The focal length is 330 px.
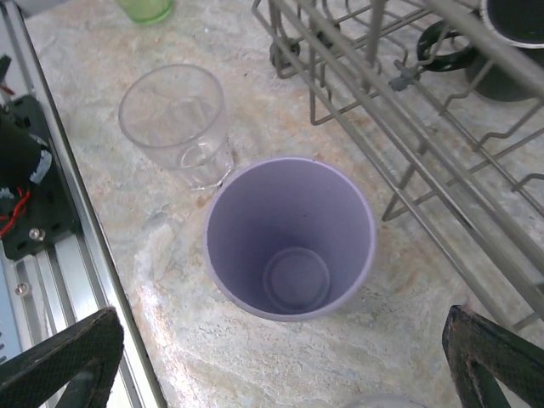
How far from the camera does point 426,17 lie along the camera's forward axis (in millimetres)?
394

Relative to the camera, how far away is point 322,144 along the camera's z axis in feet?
1.101

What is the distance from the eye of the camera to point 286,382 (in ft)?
0.833

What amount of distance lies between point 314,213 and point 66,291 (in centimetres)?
23.7

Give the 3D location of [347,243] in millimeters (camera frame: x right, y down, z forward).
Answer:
(47, 26, 219)

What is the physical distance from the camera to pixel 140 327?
0.281 m

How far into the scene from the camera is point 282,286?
11.10 inches

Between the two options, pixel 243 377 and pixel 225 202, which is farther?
pixel 243 377

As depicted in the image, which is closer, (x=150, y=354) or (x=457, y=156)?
(x=150, y=354)

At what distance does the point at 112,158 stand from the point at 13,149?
0.277ft

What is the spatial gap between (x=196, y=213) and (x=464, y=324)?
0.265m

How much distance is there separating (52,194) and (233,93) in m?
0.214

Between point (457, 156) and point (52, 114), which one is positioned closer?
point (457, 156)

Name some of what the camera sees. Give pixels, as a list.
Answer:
- clear cup [174, 123]

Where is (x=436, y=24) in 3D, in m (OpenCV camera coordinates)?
(0.130, -0.145, 0.265)

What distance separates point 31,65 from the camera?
1.387 feet

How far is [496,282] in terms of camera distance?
0.879ft

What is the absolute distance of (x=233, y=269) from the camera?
0.200 metres
